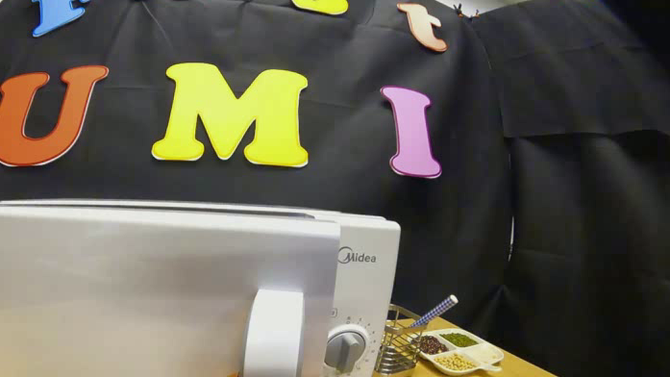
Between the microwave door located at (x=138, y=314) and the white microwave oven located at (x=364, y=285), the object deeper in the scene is the white microwave oven.
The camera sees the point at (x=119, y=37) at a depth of 54.8 cm.
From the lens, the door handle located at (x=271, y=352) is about 8.6 cm away.
